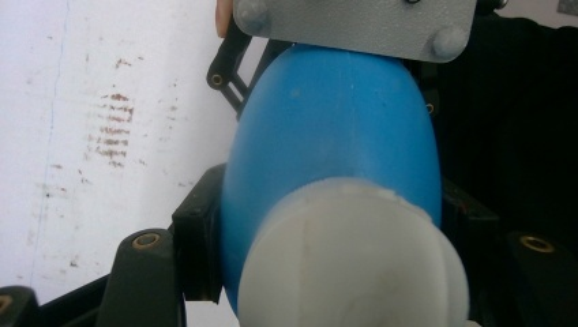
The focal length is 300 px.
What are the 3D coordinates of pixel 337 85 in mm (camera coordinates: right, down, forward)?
(13, -21, 79)

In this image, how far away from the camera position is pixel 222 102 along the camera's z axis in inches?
11.55

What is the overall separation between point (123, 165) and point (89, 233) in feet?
0.268

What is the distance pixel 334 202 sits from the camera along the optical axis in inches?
2.33

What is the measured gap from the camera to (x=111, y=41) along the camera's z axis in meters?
0.286

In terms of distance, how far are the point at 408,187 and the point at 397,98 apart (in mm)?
25

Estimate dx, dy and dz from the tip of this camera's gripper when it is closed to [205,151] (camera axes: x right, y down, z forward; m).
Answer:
(-0.094, -0.019, 0.185)

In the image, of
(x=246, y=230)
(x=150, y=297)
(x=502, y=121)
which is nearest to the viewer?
(x=150, y=297)

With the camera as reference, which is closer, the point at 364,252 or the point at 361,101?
the point at 364,252

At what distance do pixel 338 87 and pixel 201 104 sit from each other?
0.788 feet

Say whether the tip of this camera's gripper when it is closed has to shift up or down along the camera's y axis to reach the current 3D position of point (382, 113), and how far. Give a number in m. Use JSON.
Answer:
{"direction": "up", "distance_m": 0.021}

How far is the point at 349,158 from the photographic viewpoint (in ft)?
0.231

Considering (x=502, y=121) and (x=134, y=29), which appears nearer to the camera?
(x=134, y=29)

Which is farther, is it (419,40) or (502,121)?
(502,121)

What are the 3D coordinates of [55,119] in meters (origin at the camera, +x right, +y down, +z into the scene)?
(-0.233, -0.044, 0.292)

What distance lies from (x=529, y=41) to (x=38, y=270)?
0.606 metres

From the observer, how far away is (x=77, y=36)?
0.934ft

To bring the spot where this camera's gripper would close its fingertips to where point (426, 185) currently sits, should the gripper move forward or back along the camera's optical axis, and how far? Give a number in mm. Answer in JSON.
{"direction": "back", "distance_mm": 35}

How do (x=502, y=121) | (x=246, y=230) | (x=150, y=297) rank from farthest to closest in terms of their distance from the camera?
(x=502, y=121) → (x=246, y=230) → (x=150, y=297)

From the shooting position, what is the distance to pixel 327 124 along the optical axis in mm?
74

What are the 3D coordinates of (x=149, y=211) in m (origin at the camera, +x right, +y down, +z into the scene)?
(-0.144, 0.050, 0.304)

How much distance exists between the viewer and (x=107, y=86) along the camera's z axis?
0.290m

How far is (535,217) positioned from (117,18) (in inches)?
18.63

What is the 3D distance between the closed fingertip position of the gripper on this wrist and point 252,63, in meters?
0.209

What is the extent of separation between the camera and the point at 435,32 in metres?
0.084

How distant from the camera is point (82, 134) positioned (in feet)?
0.966

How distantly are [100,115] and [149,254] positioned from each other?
0.283m
